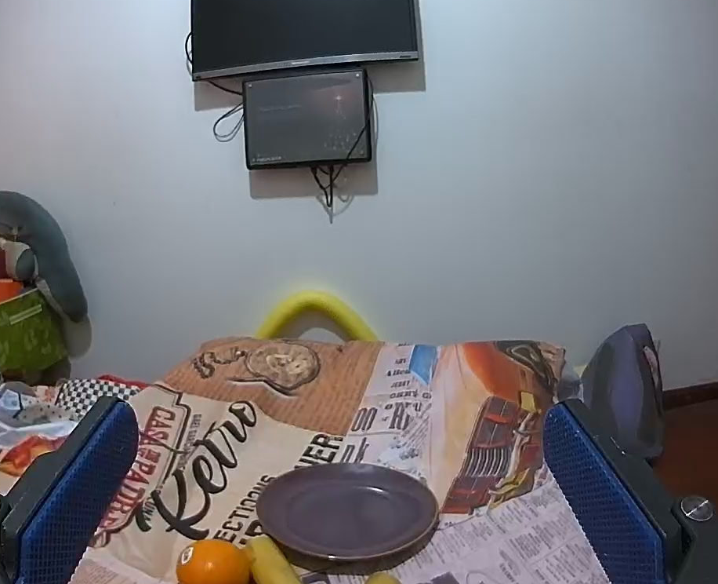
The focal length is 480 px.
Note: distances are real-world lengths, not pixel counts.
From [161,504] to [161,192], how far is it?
1293 mm

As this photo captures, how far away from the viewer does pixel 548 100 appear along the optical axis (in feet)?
4.60

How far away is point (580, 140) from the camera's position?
56.14 inches

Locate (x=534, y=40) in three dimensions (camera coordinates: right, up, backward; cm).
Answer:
(58.5, 81.1, -135.8)

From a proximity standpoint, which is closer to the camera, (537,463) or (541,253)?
(537,463)

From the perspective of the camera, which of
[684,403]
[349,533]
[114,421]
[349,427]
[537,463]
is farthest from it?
[684,403]

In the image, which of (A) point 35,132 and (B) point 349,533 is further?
(A) point 35,132

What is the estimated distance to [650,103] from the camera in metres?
1.37

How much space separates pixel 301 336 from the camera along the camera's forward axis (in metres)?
1.62

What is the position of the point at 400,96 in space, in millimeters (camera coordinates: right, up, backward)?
(133, 610, -1431)

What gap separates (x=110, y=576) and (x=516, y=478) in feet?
1.51

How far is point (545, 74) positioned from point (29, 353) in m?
2.00

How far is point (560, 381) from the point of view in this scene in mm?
834

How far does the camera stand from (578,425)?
101mm

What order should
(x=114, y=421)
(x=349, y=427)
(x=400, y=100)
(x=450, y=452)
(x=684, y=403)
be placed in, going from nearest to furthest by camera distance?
(x=114, y=421) < (x=450, y=452) < (x=349, y=427) < (x=400, y=100) < (x=684, y=403)

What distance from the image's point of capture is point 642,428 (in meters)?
1.30

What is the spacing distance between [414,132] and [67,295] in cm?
133.6

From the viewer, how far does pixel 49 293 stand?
59.37 inches

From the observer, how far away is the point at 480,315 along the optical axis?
1582mm

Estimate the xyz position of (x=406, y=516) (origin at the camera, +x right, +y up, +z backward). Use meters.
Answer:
(0.052, -0.241, -0.481)

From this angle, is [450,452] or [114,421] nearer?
[114,421]

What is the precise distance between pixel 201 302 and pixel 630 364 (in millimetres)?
1454

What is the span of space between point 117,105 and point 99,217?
1.349 feet
